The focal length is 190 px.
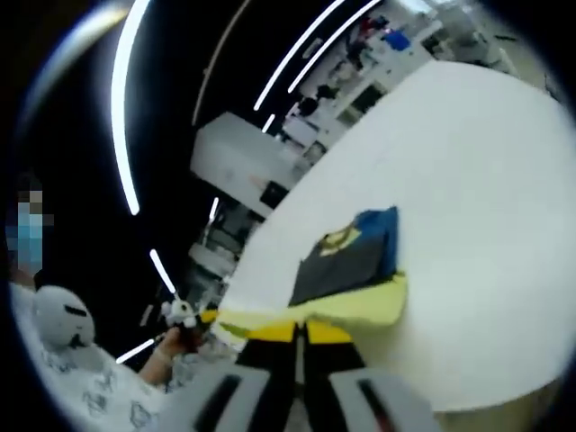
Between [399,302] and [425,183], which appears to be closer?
[399,302]

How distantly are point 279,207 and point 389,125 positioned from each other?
3.955 feet

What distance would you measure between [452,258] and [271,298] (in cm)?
59.6

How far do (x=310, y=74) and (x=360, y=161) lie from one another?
6.24 meters

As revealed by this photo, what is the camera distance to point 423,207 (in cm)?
27.8

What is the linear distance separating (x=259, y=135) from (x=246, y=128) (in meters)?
0.30

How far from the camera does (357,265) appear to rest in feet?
1.10

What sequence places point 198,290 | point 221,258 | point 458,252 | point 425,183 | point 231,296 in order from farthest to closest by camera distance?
point 221,258 > point 198,290 > point 231,296 > point 425,183 > point 458,252

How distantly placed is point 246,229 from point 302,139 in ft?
11.68

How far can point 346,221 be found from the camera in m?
0.50

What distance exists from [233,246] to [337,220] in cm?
542.9

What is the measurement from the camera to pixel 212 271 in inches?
208.77

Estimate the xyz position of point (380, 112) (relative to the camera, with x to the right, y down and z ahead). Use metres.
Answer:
(0.411, -0.588, 0.726)

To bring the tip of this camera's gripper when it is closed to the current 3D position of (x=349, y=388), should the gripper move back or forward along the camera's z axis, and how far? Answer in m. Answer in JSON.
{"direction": "back", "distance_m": 0.077}

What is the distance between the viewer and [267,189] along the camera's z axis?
2.91 metres

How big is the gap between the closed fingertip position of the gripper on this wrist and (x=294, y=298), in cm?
38.1

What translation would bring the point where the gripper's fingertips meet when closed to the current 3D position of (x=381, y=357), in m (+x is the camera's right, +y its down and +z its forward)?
(0.104, 0.116, 0.070)

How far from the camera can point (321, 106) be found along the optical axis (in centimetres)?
208.7

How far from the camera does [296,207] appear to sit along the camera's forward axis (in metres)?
1.08

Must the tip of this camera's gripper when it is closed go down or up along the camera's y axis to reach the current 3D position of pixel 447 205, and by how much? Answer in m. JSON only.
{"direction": "up", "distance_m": 0.098}

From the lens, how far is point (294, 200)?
1256 millimetres

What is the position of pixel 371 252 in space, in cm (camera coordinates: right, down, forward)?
(13.5, 3.6, 32.1)

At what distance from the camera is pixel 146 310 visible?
3646 millimetres

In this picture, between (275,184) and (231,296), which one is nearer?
(231,296)

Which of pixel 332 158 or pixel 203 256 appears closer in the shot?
pixel 332 158

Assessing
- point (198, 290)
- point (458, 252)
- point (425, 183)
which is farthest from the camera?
point (198, 290)

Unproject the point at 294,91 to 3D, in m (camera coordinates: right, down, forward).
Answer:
(-0.052, -4.461, 4.752)
